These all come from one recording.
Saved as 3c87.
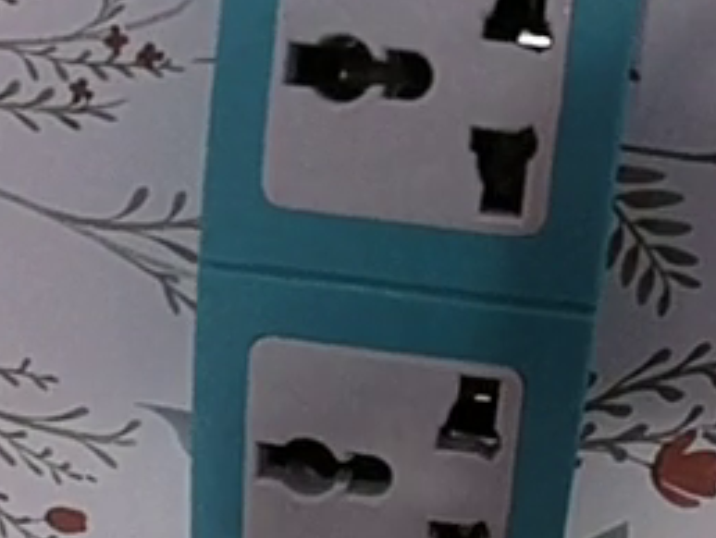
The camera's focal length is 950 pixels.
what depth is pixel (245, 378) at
Approx. 117 millimeters.
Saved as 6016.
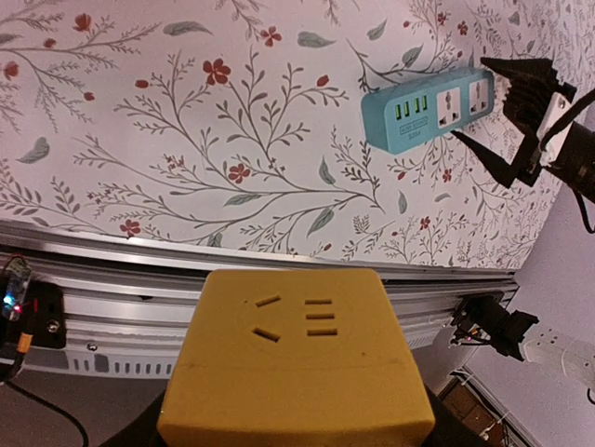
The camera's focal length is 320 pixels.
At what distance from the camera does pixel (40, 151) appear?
Approx. 163 millimeters.
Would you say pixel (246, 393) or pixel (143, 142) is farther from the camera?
Pixel (143, 142).
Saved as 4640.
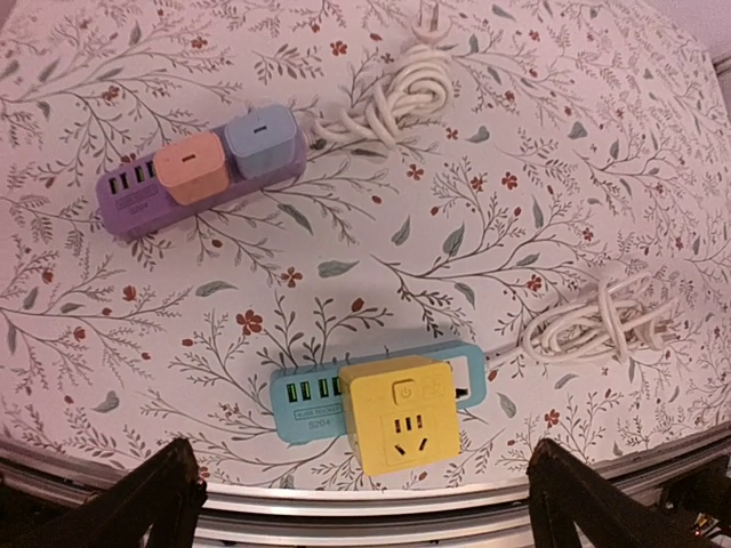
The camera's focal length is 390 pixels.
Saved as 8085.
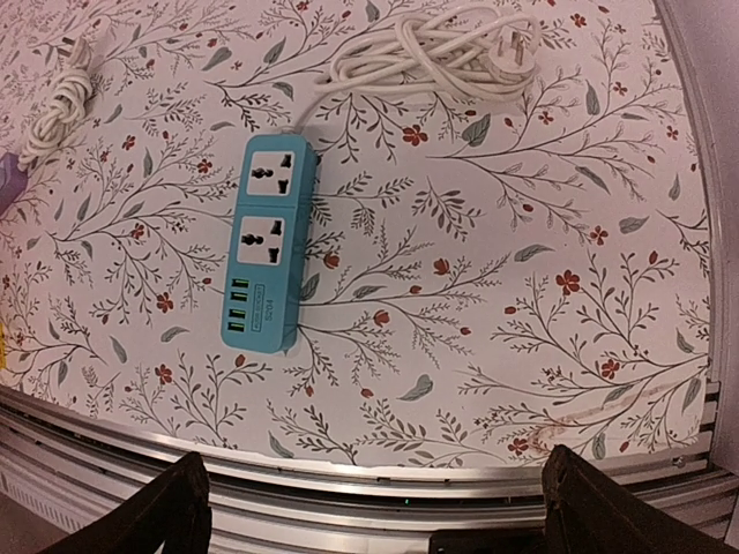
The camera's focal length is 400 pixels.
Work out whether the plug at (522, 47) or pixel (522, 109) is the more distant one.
Pixel (522, 109).
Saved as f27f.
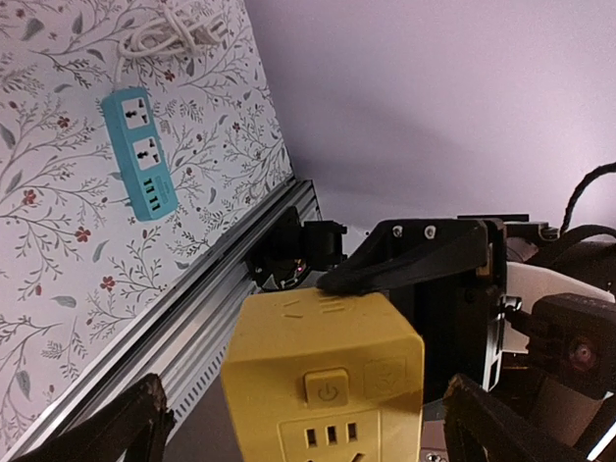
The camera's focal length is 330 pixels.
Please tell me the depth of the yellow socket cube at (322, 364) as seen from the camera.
Approx. 87 millimeters.
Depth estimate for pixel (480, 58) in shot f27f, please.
Approx. 512 millimeters.
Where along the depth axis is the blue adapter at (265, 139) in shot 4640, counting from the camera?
Approx. 221 millimeters.
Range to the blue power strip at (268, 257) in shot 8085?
Approx. 268 millimeters.
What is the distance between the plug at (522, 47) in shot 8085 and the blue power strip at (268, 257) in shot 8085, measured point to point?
Approx. 231 millimeters.
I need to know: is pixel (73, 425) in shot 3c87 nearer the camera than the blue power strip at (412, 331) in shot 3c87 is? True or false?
False.
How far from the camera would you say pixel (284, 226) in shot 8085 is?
Approx. 268 millimeters.
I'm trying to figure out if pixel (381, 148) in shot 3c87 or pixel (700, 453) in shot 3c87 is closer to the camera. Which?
Pixel (381, 148) in shot 3c87.
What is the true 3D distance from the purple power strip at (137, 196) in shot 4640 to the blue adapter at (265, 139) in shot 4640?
Approx. 106 millimeters.
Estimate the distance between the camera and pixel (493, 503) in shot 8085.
Approx. 272 millimeters.
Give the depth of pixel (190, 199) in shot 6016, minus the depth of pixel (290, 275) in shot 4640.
-60 millimeters.
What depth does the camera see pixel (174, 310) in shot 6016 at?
Approx. 266 millimeters.
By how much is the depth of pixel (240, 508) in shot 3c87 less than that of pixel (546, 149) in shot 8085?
158 millimeters.
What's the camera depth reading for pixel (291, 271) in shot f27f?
Approx. 644 millimeters.
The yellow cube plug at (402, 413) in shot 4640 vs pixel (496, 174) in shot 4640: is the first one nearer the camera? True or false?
True.
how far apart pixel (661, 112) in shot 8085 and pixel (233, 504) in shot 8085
Approx. 514 millimeters.
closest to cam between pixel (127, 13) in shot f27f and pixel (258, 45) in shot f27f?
Pixel (127, 13) in shot f27f.
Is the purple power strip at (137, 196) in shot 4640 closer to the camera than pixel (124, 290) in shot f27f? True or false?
True.
